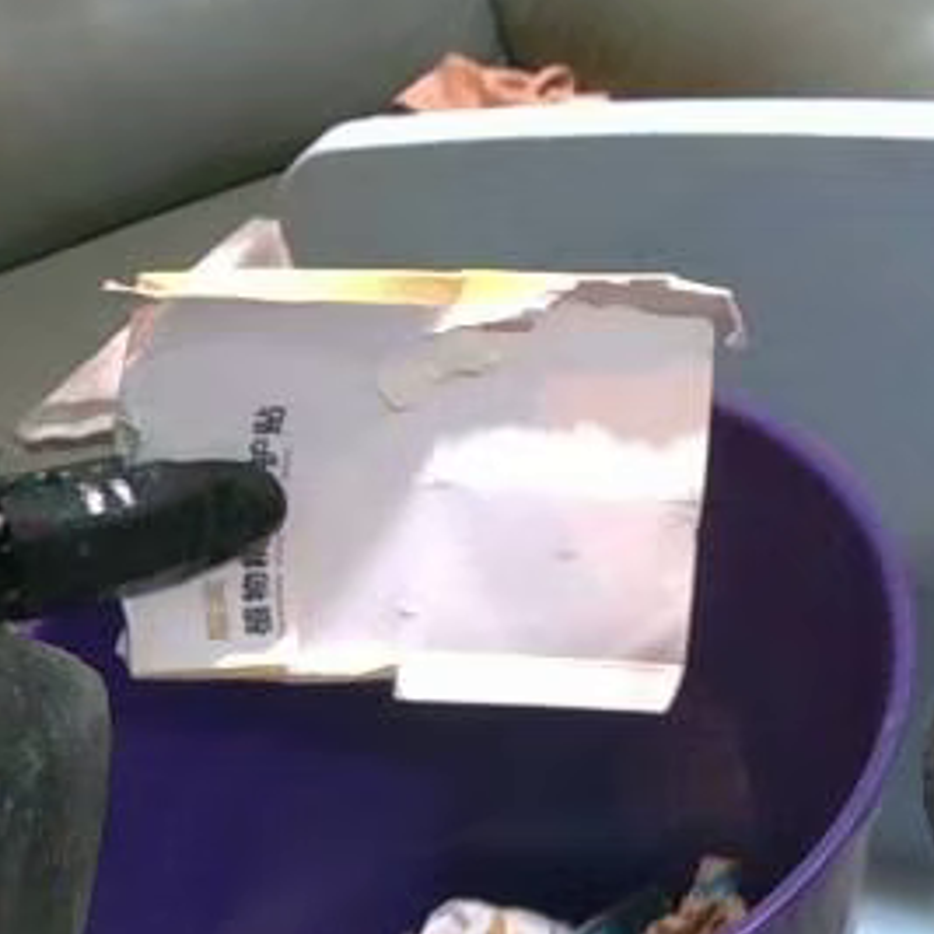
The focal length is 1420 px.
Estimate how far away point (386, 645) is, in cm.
38.3
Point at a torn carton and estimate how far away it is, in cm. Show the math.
Pixel: (435, 519)
Edges: (400, 697), (430, 275)
Span in pixels = √((430 − 400)² + (697 − 275)²) = 423 px
Actual span ≈ 11.2 cm
Distance from the camera = focal length × actual span ÷ span in pixels = 1420 × 11.2 ÷ 423 = 37.6 cm
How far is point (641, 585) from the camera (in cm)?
38.3
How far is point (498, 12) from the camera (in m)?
1.05
